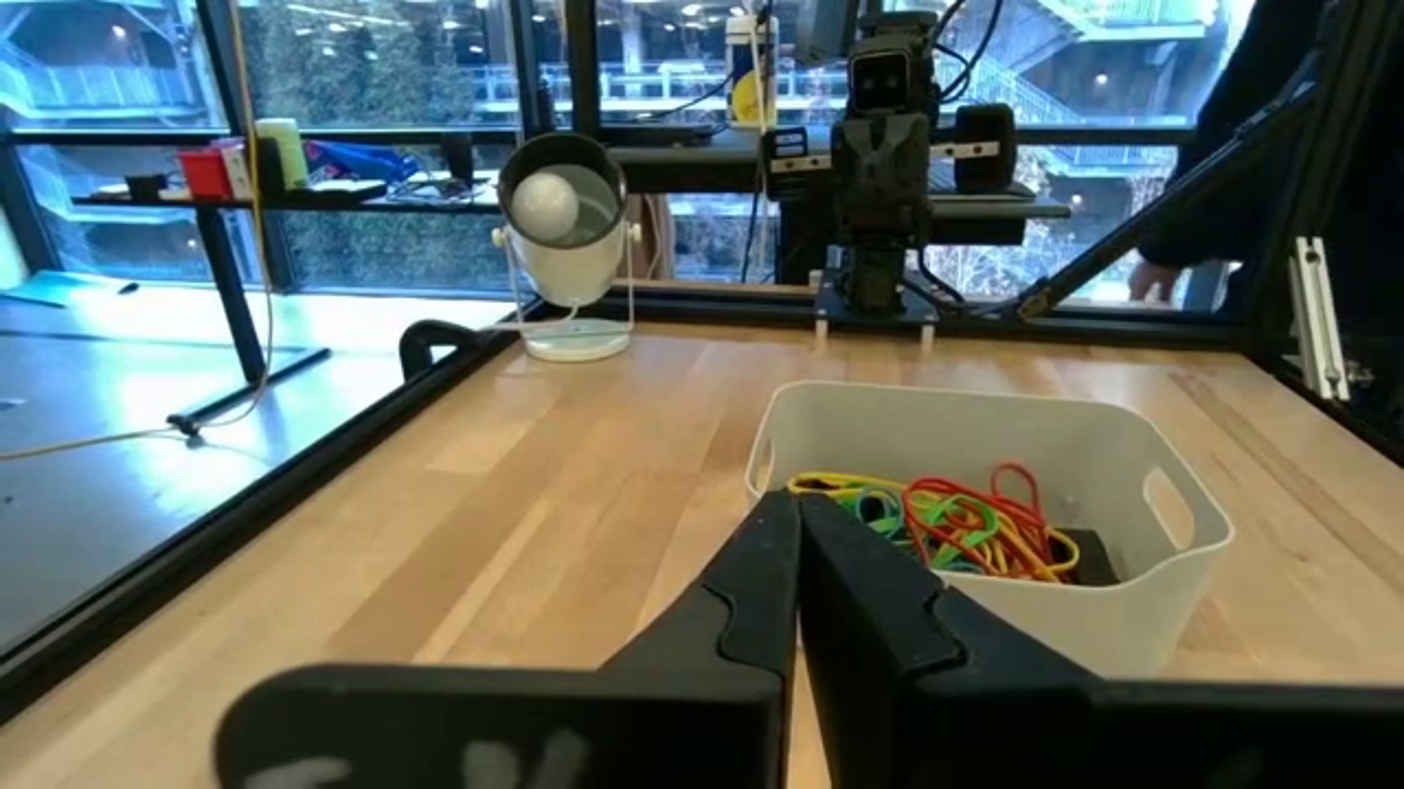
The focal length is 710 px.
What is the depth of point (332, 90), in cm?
326.7
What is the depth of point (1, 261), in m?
3.812
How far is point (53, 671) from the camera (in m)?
0.310
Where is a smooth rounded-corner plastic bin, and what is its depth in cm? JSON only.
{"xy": [904, 435], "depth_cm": 40.7}
